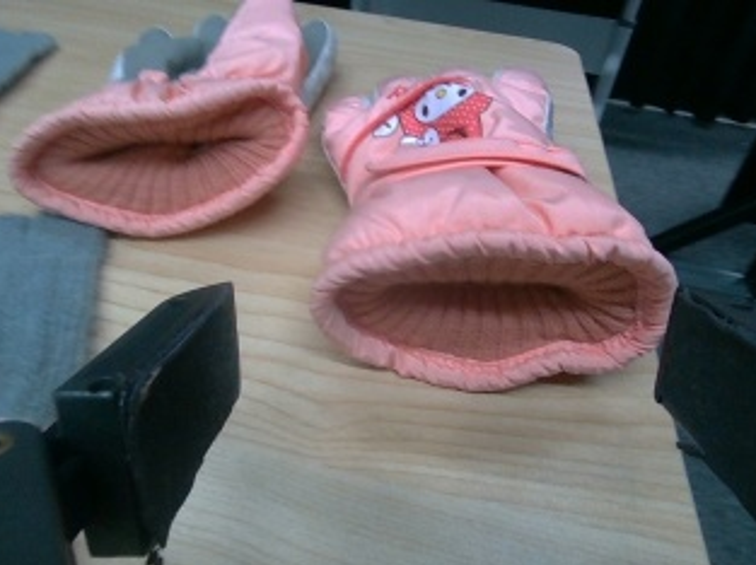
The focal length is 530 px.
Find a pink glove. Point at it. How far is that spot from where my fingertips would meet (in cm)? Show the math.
Where the fingertips would meet: at (436, 319), depth ≈ 11.2 cm
Pink glove: at (457, 206), depth ≈ 13.2 cm
Forward = object depth - fingertip depth = 13.2 - 11.2 = 2.0 cm
Right of the fingertips ≈ 0.7 cm
Down from the fingertips ≈ -2.7 cm
Total distance = sqrt(forward^2 + right^2 + down^2) = sqrt(2.0^2 + 0.7^2 + (-2.7)^2) = 3.4 cm
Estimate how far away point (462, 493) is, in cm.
13.4
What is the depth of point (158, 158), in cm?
19.2
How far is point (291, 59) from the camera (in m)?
0.232
